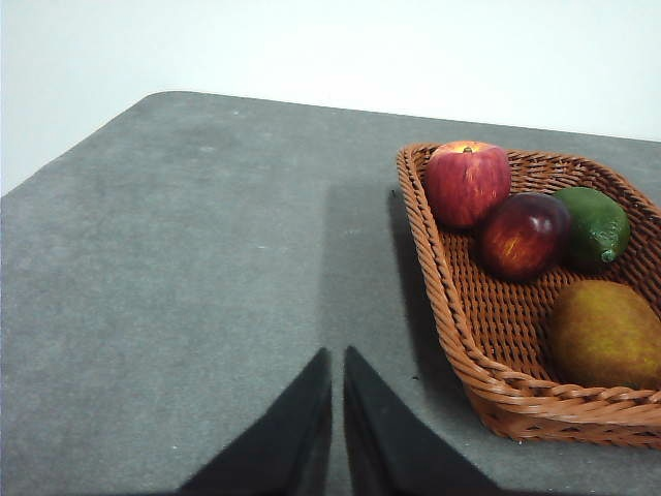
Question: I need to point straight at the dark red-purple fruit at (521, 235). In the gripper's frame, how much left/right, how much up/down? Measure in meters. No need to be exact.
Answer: 0.12 m right, then 0.03 m down

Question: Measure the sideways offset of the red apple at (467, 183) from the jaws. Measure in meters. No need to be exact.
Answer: 0.10 m right

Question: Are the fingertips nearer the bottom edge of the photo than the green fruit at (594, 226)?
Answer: yes

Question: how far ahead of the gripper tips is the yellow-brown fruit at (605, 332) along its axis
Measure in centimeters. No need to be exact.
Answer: 11 cm

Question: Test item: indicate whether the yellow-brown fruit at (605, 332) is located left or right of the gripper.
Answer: right

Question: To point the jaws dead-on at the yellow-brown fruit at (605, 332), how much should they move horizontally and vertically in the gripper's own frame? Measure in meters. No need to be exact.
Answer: 0.14 m right, then 0.06 m down

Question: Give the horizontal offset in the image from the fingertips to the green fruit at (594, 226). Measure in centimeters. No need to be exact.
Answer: 18 cm right

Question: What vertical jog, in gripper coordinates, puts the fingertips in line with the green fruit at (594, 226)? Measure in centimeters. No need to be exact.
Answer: 3 cm down

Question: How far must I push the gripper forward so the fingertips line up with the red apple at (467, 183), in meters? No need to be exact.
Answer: 0.25 m

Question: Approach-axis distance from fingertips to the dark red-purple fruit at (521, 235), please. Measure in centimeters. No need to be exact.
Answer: 19 cm

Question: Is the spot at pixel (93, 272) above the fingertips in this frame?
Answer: yes

